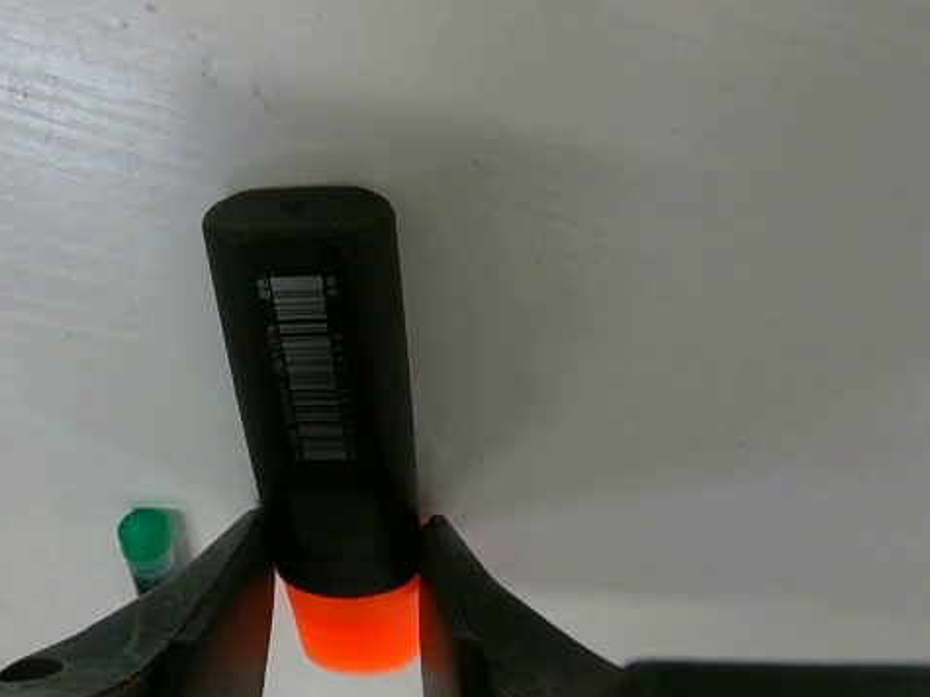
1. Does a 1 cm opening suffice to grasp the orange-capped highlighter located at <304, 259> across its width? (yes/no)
no
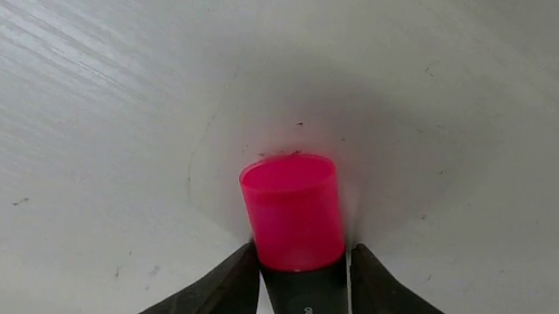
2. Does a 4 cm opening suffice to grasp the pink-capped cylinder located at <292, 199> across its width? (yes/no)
yes
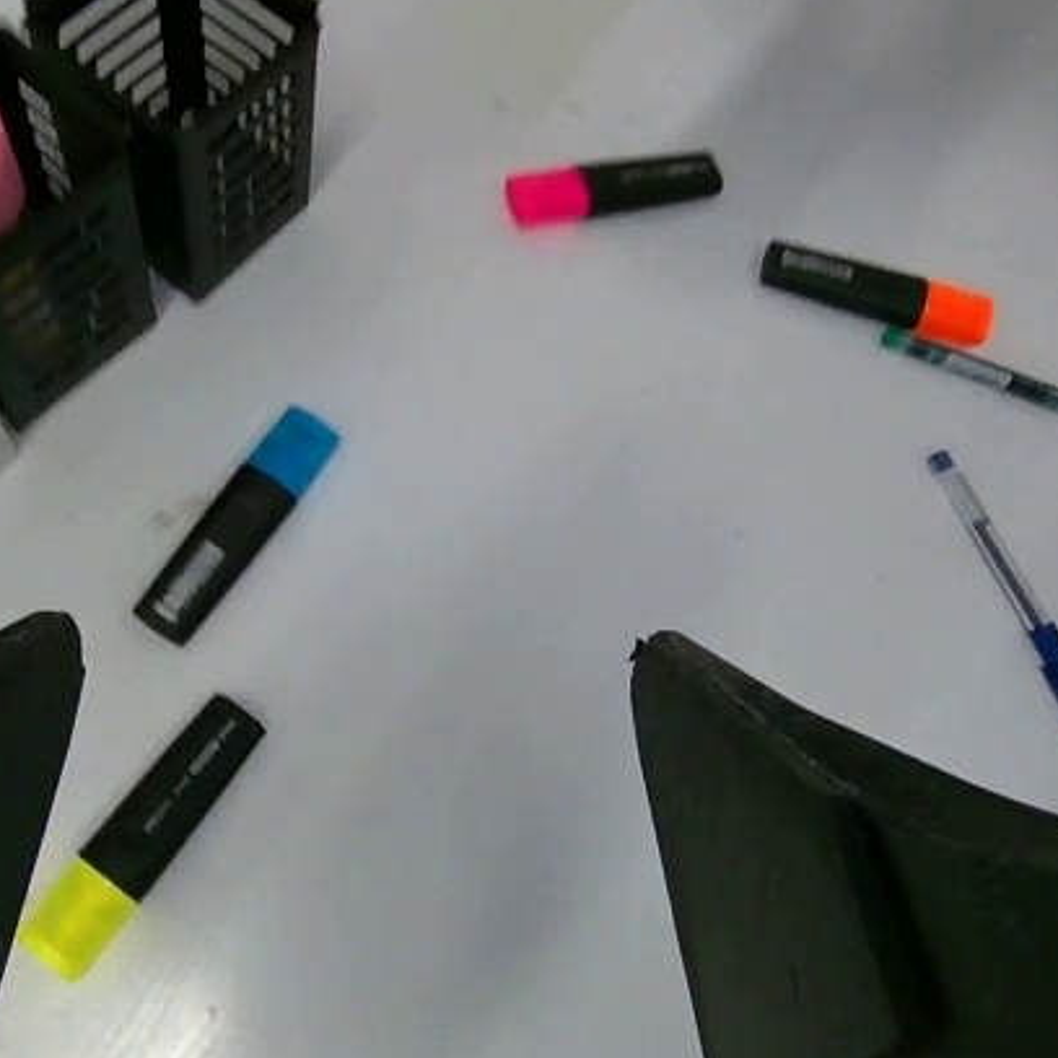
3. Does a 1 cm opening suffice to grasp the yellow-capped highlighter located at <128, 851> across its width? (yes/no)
no
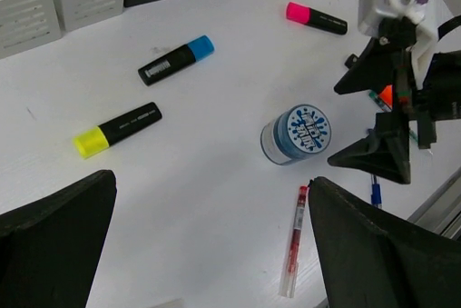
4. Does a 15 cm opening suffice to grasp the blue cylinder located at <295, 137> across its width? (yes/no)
yes
